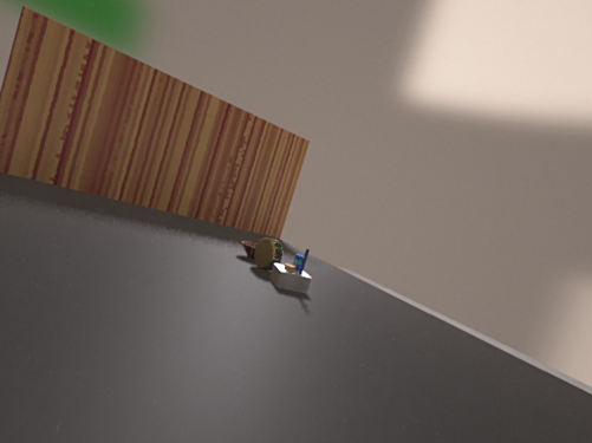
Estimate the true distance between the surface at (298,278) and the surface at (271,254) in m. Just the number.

0.126

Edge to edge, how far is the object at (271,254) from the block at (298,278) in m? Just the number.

0.038

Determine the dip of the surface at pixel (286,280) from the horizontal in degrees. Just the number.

89

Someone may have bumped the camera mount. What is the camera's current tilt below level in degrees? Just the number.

2

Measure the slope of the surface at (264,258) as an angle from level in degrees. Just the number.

89

